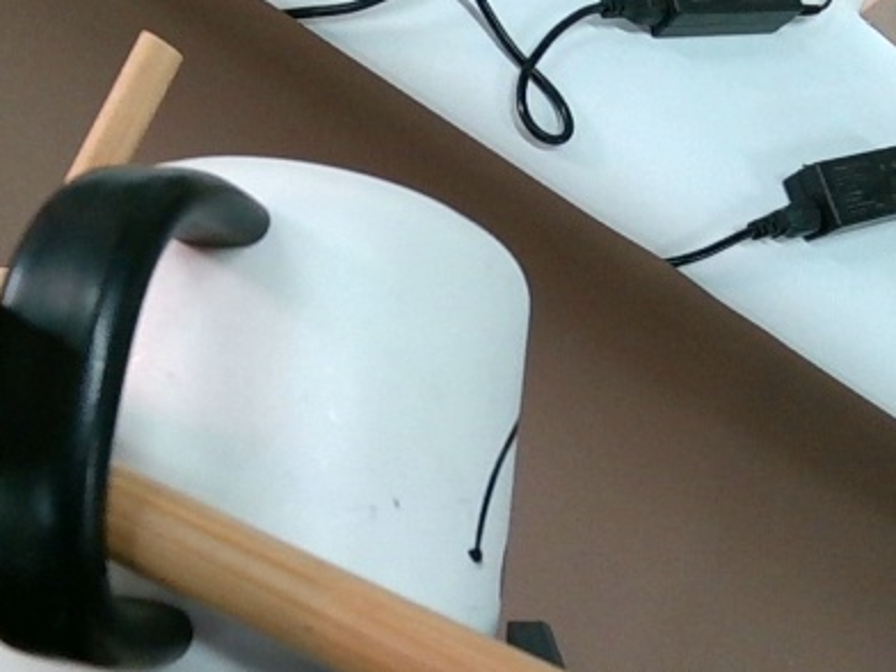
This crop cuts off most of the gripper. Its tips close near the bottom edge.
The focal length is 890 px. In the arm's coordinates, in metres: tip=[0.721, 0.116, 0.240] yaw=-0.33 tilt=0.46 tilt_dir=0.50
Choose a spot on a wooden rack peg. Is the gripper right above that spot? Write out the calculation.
Wooden rack peg: pixel (341, 622)
Where the gripper would land: (337, 666)
Gap right in the picture ≈ -0.019 m
Gap up in the picture ≈ 0.013 m
Picture right, in the arm's axes = (cos(yaw), sin(yaw)) = (cos(-0.33), sin(-0.33)) = (0.946, -0.324)
Picture up, in the arm's axes = (-sin(yaw), cos(yaw)) = (0.324, 0.946)
Move = gap right × picture right + gap up × picture up = -0.019 × (0.946, -0.324) + 0.013 × (0.324, 0.946) = (-0.014, 0.018) m
Goal = tip + move = (0.721, 0.116) + (-0.014, 0.018) = (0.707, 0.134) m
Length of the move = √((-0.014)² + 0.018²) = 0.023 m
Lined up (within 0.02 m)? 0.023 ≥ 0.02, so no
